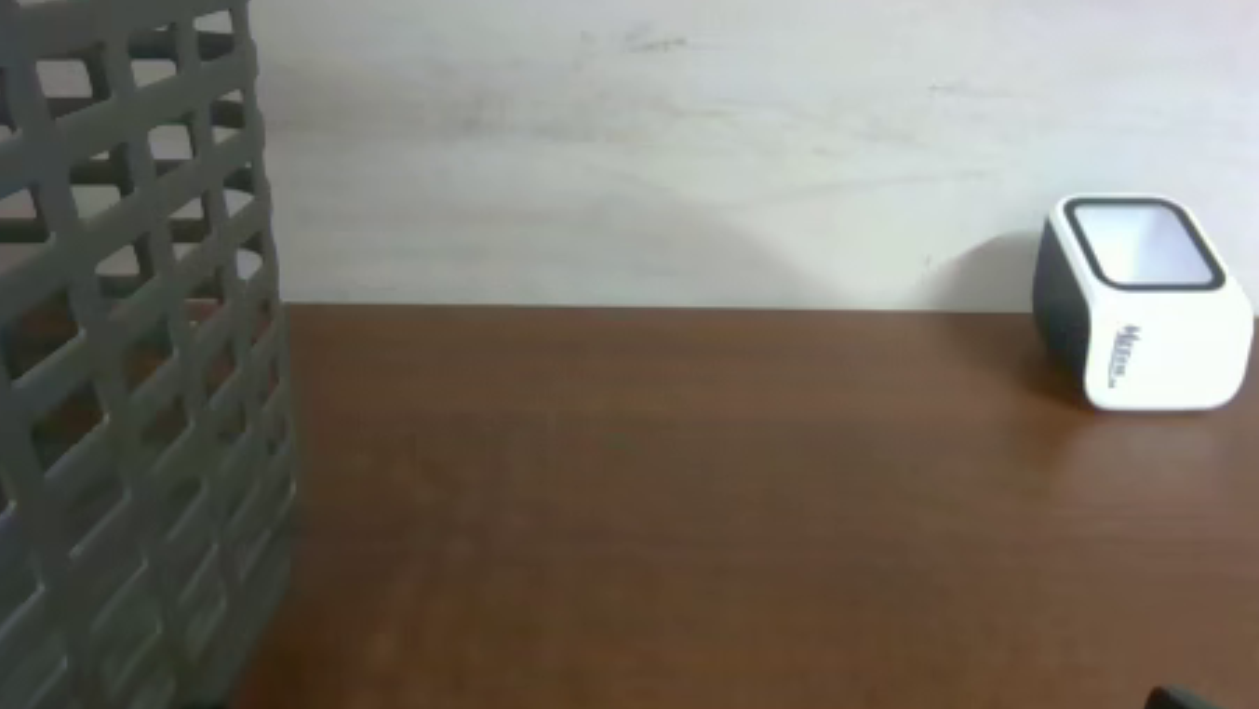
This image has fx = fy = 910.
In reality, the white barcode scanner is 11.5 cm wide.
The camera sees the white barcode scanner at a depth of 47.5 cm.
